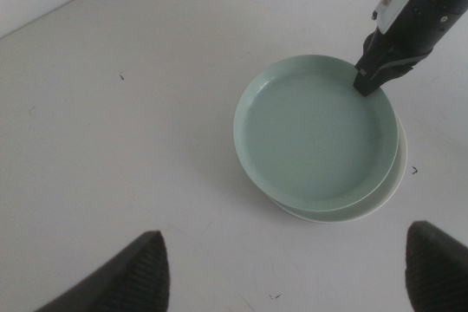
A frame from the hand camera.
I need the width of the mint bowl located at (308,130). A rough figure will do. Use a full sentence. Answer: The mint bowl located at (308,130) has a width of 8 inches.
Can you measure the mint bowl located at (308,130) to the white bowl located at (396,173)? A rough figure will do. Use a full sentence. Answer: distance from the mint bowl located at (308,130) to the white bowl located at (396,173) is roughly 4 inches
